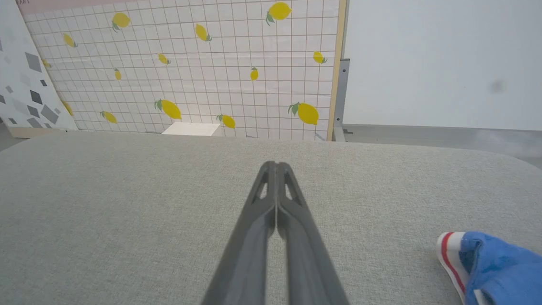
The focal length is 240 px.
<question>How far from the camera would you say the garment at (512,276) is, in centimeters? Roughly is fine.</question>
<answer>16 cm</answer>
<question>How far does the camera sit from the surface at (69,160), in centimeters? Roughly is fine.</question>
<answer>42 cm</answer>
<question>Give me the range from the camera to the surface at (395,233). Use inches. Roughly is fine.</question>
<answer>10 in</answer>
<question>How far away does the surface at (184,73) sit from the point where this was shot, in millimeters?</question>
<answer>925 mm</answer>
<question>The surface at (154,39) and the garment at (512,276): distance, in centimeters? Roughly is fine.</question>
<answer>107 cm</answer>
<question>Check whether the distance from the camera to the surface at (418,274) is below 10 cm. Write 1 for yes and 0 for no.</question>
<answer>0</answer>
